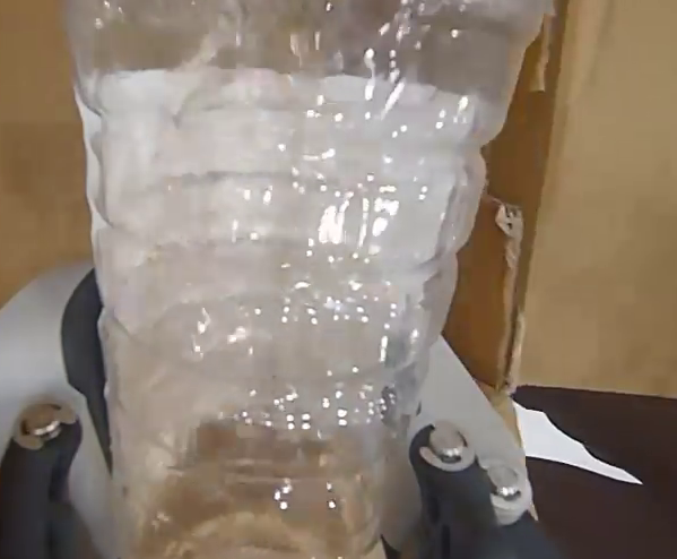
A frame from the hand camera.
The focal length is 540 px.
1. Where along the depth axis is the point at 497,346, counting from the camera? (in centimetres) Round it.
27 centimetres
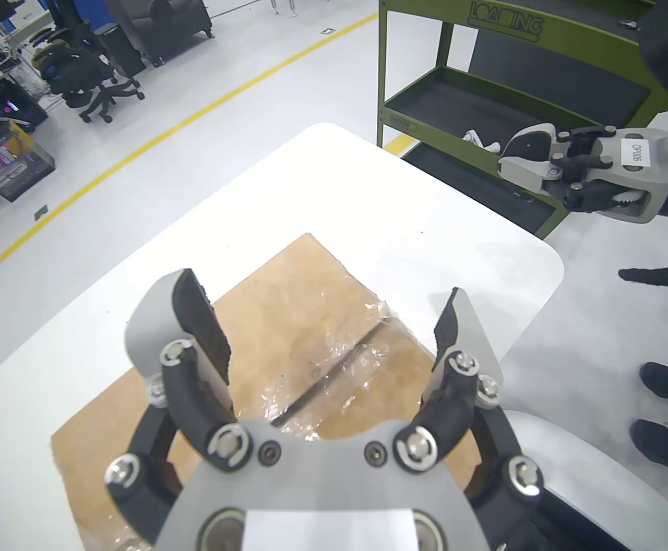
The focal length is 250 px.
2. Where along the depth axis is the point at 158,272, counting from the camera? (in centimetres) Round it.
47 centimetres
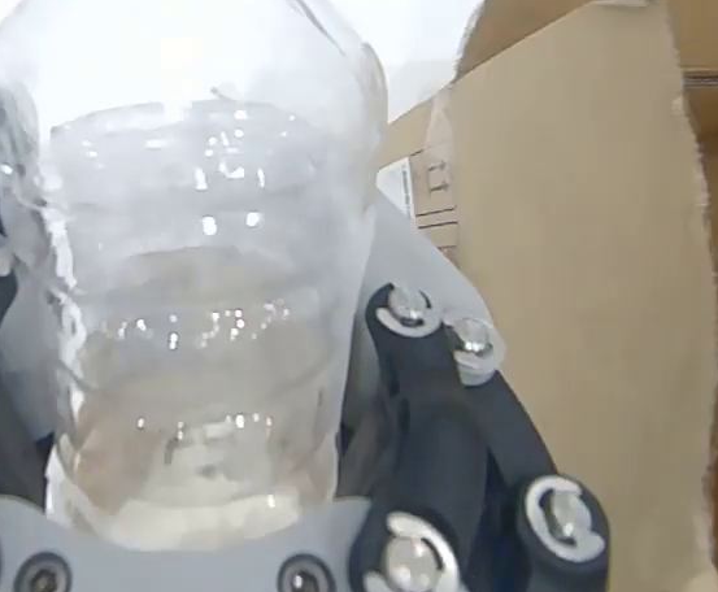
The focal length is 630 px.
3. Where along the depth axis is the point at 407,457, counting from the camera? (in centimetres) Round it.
8 centimetres
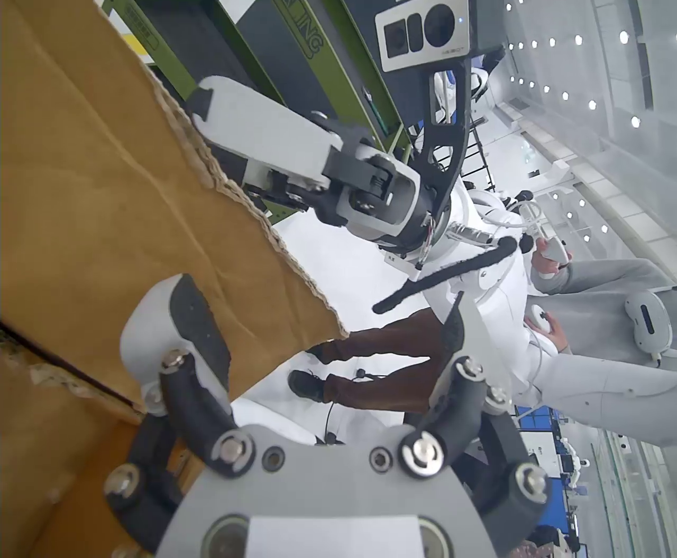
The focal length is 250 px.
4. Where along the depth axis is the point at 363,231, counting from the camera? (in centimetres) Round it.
17 centimetres
